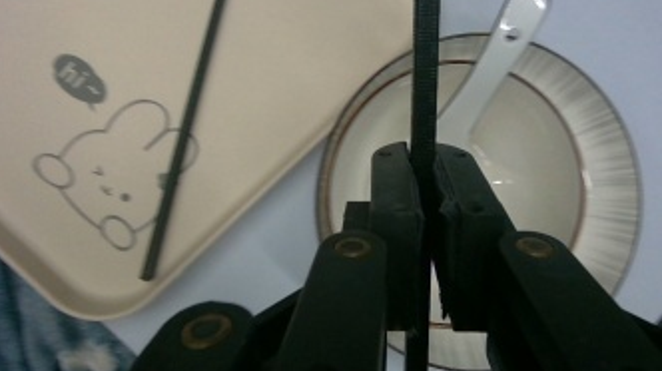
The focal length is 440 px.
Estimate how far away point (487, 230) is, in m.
0.075
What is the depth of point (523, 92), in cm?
19.4
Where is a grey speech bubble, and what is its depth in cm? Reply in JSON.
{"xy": [78, 80], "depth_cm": 23.4}
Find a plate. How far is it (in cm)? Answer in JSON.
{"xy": [551, 146], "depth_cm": 20.2}
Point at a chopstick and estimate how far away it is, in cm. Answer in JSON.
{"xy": [164, 214], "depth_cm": 23.7}
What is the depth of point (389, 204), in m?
0.080
